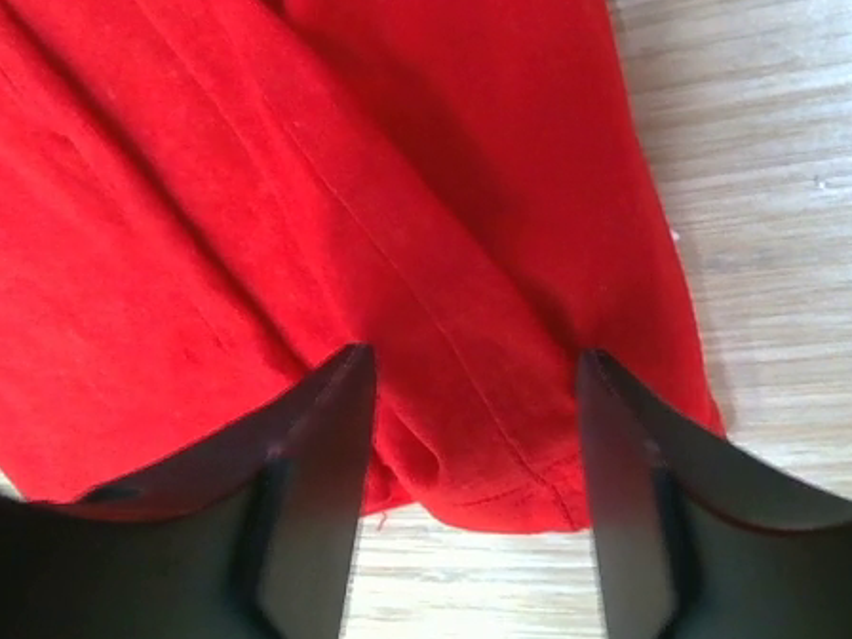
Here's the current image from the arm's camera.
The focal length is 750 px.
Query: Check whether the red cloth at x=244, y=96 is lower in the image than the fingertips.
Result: Nope.
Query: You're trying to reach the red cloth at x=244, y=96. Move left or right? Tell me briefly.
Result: With respect to the fingers, the red cloth at x=244, y=96 is located on the left.
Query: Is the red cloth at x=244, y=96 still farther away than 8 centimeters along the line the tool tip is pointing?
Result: nope
